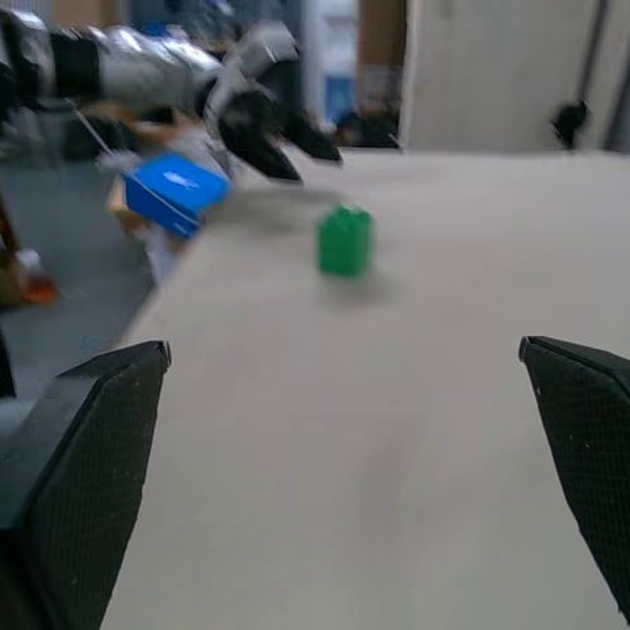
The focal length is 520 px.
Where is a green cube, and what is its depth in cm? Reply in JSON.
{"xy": [345, 240], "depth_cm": 35.2}
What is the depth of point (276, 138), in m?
0.48
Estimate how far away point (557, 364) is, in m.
0.09
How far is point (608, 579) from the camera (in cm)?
7.4
